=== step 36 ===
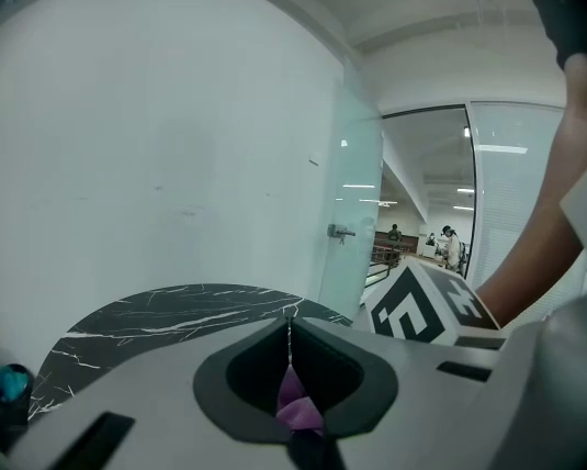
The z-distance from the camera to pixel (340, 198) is 1.188m.
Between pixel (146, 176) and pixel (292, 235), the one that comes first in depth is pixel (146, 176).
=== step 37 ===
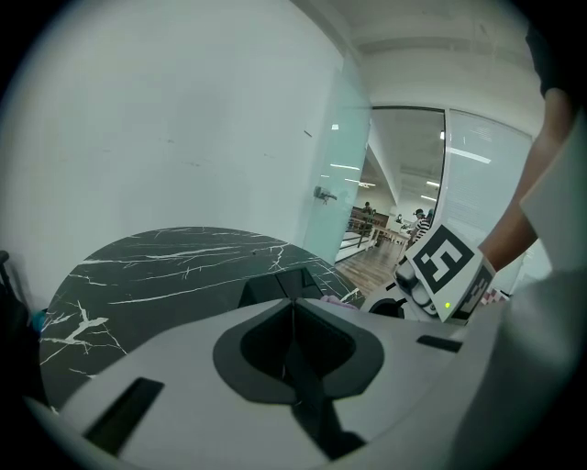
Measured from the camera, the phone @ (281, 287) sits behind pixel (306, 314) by 0.112m.
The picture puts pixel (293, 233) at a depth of 1.079m.
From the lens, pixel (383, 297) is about 0.161m away.
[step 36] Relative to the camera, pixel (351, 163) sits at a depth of 1.230m.
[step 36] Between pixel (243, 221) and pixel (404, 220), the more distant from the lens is pixel (404, 220).
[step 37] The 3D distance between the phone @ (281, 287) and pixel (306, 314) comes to 0.118m.
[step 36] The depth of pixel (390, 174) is 2.619m.
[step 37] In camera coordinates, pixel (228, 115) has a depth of 0.509m.
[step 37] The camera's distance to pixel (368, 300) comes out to 0.178m.
